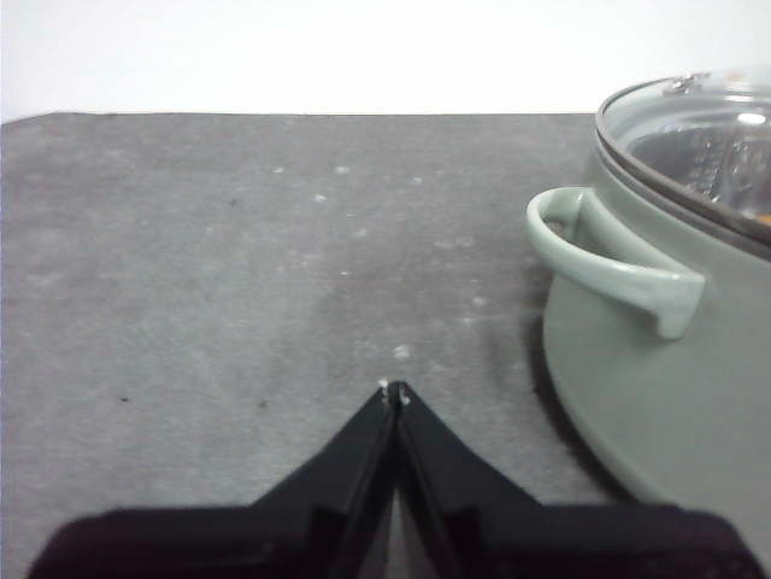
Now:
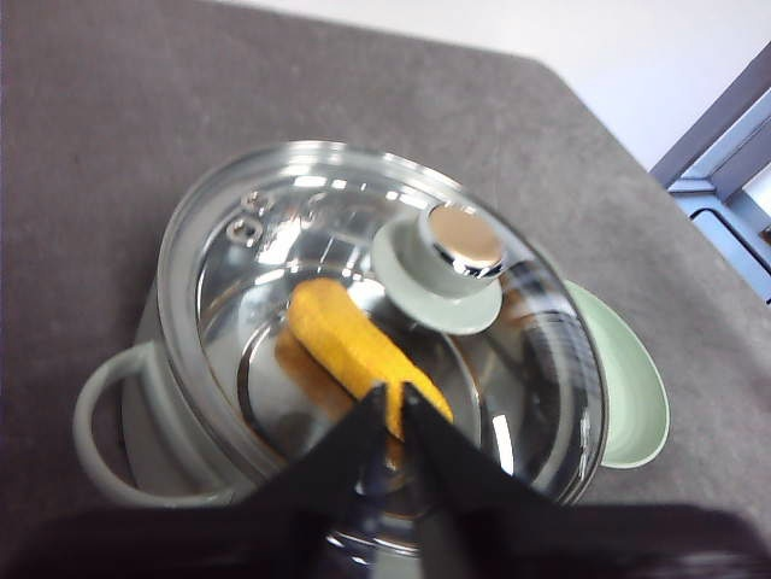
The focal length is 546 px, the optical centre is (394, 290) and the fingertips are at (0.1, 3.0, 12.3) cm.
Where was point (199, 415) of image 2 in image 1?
[662, 189]
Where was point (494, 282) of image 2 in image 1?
out of view
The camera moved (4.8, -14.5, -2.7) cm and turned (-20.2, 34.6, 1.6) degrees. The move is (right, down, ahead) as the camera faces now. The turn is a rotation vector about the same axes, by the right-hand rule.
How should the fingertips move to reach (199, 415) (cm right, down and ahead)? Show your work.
Same point in image 1: (662, 189)
Lens distortion: small
With the camera's turn undone = (662, 189) rotated by (20.2, -34.6, -1.6) degrees = (315, -20)
Parallax in y = -20 - 415 = -435 px
Pixels from centre = -20 - 290 = -310 px
Depth = (focal length × move down - pixels from centre × move ahead) / parallax = (546 × (-14.5) - (-310) × (-2.7)) / (-435) = (-7917 - 837) / (-435) = -8754 / (-435) = 20.1 cm
Right of the camera = (x - centre x) × depth / focal length = (199 - 394) × 20.1 / 546 = -7.2 cm
Down from the camera = (y - centre y) × depth / focal length = (415 - 290) × 20.1 / 546 = 4.6 cm
From the fingertips = (right, down, depth) - fingertips = (-7.2, 4.6, 20.1) - (0.1, 3.0, 12.3) = (-7.3, 1.6, 7.8) cm
Between the fingers? no
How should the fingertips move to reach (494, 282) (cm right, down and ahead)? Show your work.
Same point in image 1: out of view, so can't triangulate
Depth ≈ 27.0 cm
Right of the camera = (x - centre x) × depth / focal length = (494 - 394) × 27.0 / 546 = 4.9 cm
Down from the camera = (y - centre y) × depth / focal length = (282 - 290) × 27.0 / 546 = -0.4 cm
From the fingertips = (right, down, depth) - fingertips = (4.9, -0.4, 27.0) - (0.1, 3.0, 12.3) = (4.8, -3.4, 14.7) cm
Between the fingers? no
